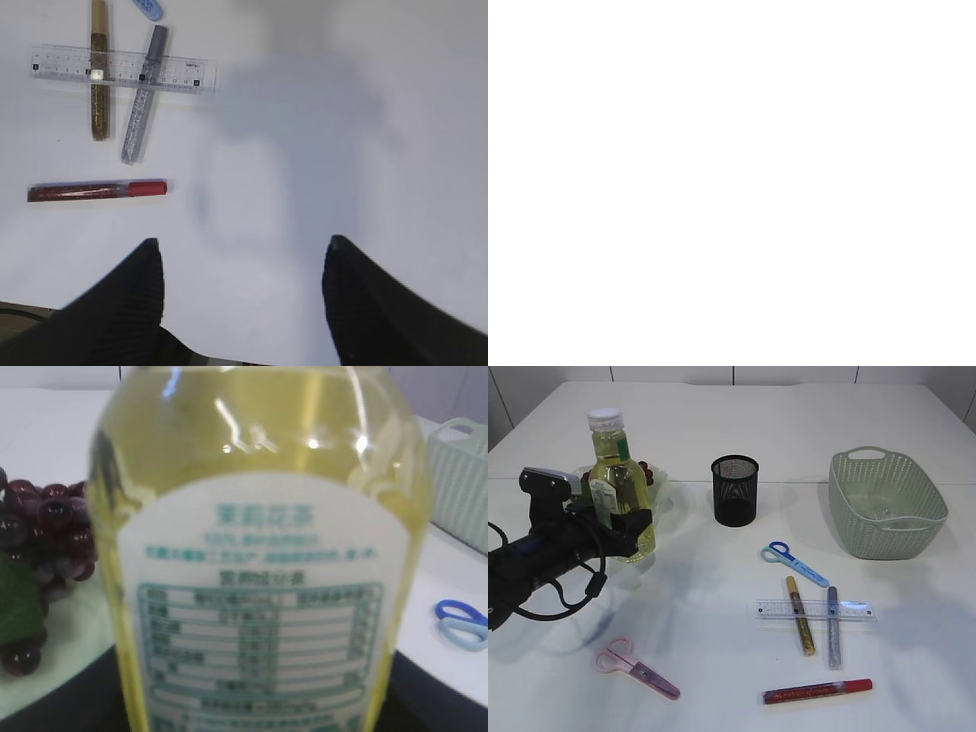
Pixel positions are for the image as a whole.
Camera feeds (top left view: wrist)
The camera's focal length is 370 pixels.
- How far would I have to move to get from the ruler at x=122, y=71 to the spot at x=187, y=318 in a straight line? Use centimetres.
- The distance is about 24.1 centimetres.
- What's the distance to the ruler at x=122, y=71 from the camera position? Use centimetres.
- Maybe 35.3 centimetres.
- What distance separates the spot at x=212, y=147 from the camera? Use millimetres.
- Around 354 millimetres.
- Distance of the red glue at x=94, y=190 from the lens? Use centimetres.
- The depth is 34.9 centimetres.
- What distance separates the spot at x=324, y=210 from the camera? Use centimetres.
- The camera is 34.9 centimetres from the spot at x=324, y=210.
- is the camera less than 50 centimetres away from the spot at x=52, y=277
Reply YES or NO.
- YES.
